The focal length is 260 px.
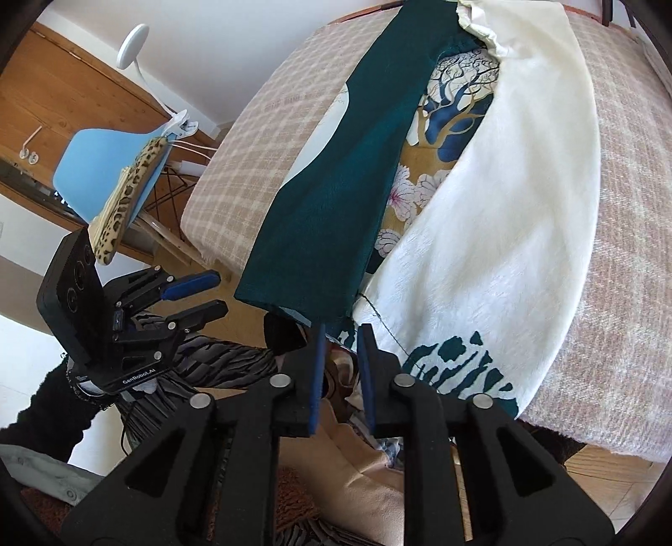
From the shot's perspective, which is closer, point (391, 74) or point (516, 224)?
point (516, 224)

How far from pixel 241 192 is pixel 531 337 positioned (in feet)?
1.011

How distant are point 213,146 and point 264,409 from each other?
1729mm

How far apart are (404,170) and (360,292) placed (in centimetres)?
9.0

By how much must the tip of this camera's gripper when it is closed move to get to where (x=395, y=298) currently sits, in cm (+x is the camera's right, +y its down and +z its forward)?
(3.2, -1.9, 1.3)

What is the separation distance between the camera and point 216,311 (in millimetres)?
187

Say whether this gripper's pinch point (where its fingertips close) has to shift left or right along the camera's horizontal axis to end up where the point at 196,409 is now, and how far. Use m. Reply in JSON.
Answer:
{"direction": "left", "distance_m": 0.041}

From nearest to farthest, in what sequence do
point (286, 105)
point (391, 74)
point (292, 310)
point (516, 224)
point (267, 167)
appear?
point (516, 224) < point (292, 310) < point (391, 74) < point (267, 167) < point (286, 105)

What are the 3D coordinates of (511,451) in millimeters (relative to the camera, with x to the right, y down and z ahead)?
(47, 50, 45)

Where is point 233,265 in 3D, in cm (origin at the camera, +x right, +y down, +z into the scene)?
(-10.6, 0.0, 25.4)

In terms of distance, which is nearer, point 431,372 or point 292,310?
point 431,372

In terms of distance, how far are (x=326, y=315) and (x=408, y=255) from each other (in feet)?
0.198

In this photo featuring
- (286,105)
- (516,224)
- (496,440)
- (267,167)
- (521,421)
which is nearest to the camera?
(496,440)

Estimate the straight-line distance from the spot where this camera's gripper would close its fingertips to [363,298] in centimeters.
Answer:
3.0

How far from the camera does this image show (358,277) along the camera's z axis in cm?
15.5

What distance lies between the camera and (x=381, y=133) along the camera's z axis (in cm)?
18.8

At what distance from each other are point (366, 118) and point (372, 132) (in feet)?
0.090

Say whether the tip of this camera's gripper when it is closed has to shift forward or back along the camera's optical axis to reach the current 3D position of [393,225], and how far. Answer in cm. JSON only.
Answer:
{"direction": "forward", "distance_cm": 3.2}

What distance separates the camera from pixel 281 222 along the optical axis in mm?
212

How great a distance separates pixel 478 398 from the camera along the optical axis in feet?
0.212

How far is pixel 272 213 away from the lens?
0.225 metres

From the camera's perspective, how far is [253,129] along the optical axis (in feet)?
1.142

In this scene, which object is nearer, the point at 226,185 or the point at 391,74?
the point at 391,74

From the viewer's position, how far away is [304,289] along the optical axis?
0.176m

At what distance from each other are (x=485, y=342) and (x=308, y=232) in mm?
140

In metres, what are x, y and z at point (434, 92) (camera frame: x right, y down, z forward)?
(0.084, -0.151, 0.178)

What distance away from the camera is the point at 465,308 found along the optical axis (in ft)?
0.398
